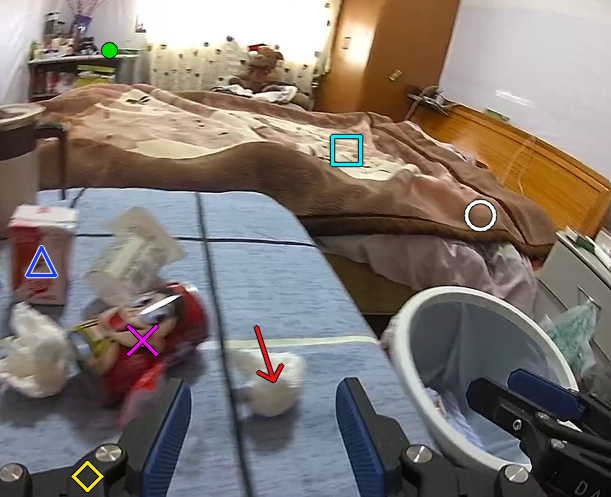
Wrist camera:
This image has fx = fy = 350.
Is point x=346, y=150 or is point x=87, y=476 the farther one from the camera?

Point x=346, y=150

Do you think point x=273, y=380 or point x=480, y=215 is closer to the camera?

Point x=273, y=380

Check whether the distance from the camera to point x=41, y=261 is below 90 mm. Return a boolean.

False

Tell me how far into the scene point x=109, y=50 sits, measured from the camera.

2005 mm

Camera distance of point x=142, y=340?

173 mm

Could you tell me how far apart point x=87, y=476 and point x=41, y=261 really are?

212 mm

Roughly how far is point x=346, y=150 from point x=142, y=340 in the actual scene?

1218 mm

